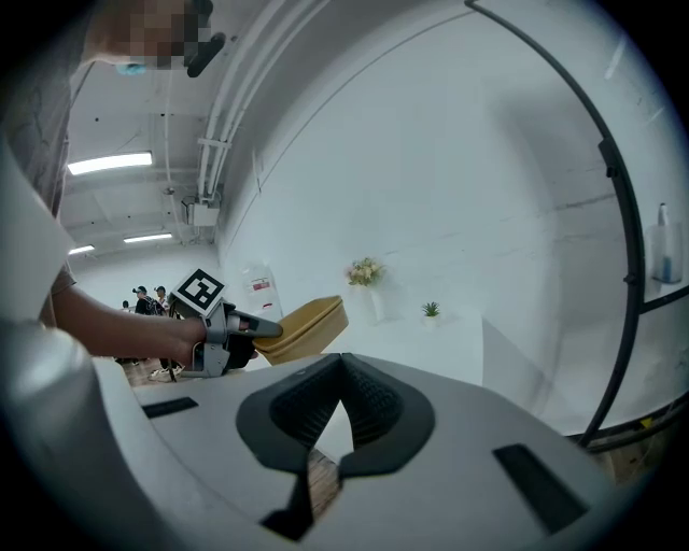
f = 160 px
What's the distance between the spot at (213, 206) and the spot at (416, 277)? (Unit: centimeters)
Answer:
About 376.8 cm
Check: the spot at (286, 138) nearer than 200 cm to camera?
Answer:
Yes
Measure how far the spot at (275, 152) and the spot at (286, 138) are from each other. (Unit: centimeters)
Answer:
About 23.2 cm
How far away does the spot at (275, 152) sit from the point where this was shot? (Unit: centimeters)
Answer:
About 132.4 cm
